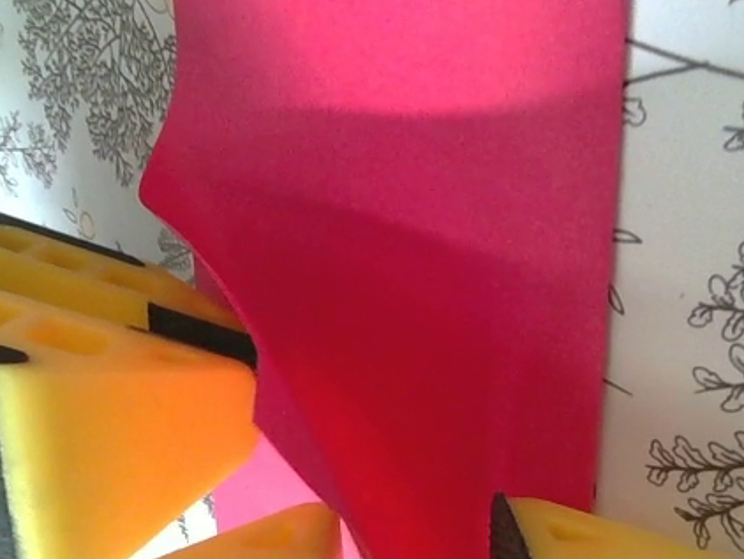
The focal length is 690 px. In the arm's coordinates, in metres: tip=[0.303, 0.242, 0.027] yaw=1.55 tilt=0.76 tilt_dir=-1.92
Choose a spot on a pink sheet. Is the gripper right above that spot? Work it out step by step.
Pink sheet: at (390, 143)
Going straight down, the gripper lands at: (484, 487)
Error right in the image ≈ -0.017 m
Error up in the image ≈ 0.052 m
Image right, in the arm's axes = (cos(yaw), sin(yaw)) = (cos(1.55), sin(1.55)) = (0.021, 1.000)
Image up, in the arm's axes = (-sin(yaw), cos(yaw)) = (-1.000, 0.021)
Move = error right × image right + error up × image up = -0.017 × (0.021, 1.000) + 0.052 × (-1.000, 0.021) = (-0.052, -0.016) m
Target = tip + move = (0.303, 0.242) + (-0.052, -0.016) = (0.251, 0.226) m
Length of the move = √((-0.052)² + (-0.016)²) = 0.054 m
Lined up (within 0.02 m)? 0.054 ≥ 0.02, so no
